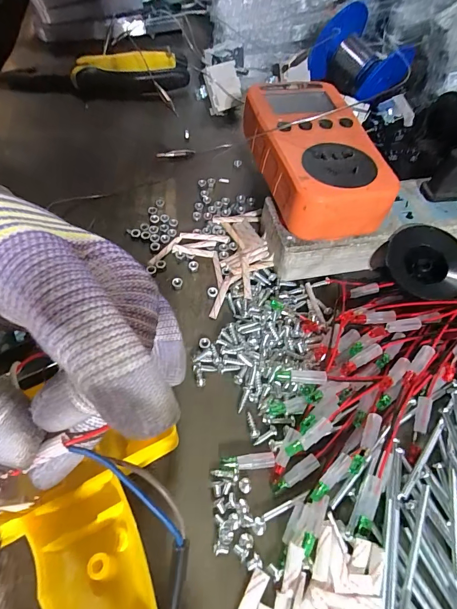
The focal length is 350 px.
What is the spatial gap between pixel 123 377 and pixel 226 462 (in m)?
0.116

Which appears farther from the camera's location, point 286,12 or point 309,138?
point 286,12

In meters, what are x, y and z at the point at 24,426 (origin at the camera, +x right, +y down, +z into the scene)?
(-0.067, 0.040, 0.115)

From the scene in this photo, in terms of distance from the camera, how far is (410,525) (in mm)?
163

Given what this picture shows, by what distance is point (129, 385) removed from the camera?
7.9 centimetres

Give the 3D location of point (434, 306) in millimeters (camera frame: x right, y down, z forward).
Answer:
(125, 1, 214)

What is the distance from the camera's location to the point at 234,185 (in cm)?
28.8

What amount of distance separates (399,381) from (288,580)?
109 mm

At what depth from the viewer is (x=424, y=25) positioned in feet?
1.132

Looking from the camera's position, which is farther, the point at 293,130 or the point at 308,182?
the point at 293,130

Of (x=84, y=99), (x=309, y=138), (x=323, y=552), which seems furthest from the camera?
(x=84, y=99)

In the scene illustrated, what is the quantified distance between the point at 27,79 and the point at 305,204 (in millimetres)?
303

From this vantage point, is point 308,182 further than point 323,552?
Yes

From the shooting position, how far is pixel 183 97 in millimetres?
347

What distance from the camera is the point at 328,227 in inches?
7.77

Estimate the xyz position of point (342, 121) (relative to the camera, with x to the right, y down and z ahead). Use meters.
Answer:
(0.073, -0.117, 0.224)

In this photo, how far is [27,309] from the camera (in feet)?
0.282

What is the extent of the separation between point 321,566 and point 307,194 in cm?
17.5

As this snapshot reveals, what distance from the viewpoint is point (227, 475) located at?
0.173 metres

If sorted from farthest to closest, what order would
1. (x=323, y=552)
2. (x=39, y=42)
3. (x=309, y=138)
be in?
1. (x=39, y=42)
2. (x=309, y=138)
3. (x=323, y=552)

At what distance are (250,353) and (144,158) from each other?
0.726 feet

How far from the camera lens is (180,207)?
0.270 metres

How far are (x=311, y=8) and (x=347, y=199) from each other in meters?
0.286
